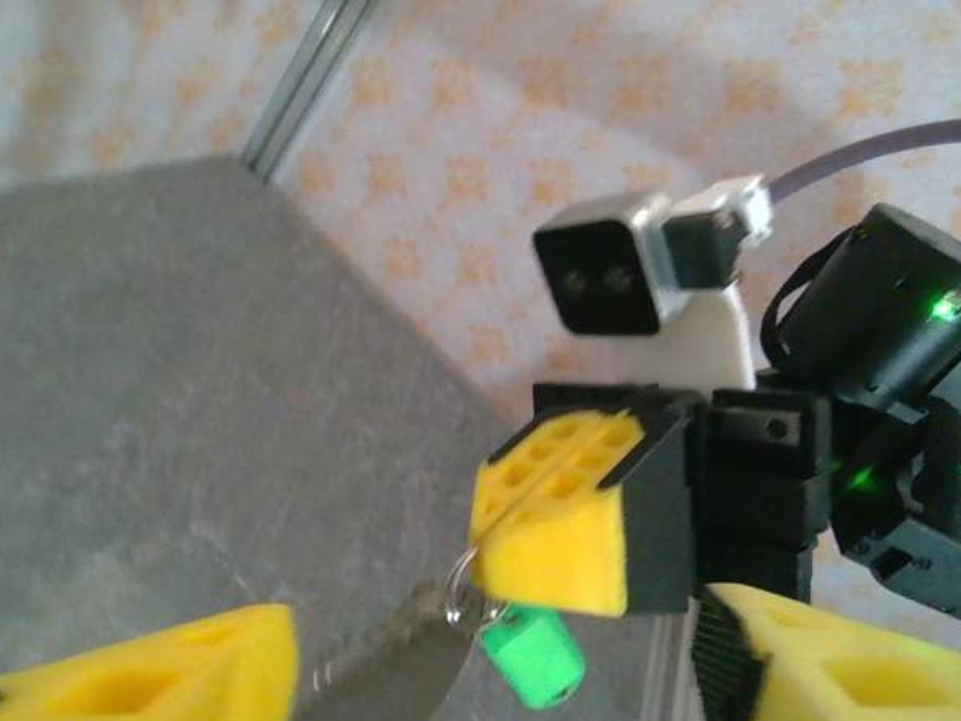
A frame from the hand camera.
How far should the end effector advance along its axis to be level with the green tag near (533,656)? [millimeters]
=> 57 mm
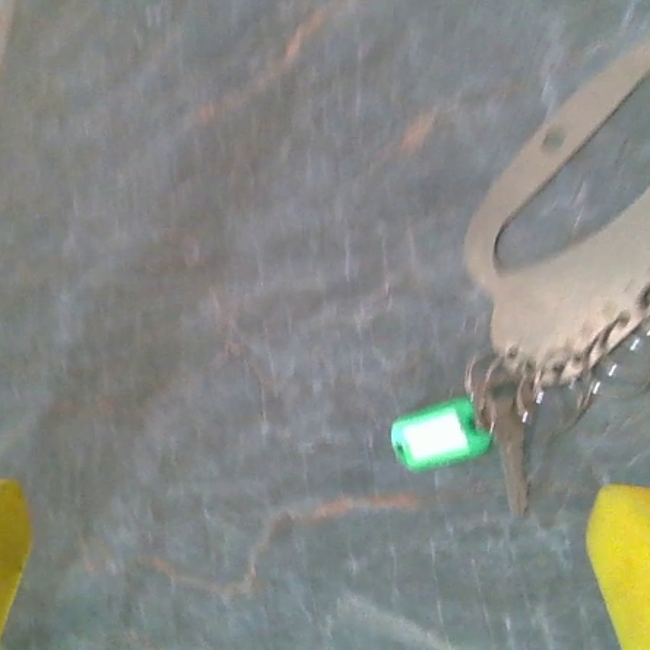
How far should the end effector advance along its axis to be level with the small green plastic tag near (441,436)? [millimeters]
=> 101 mm
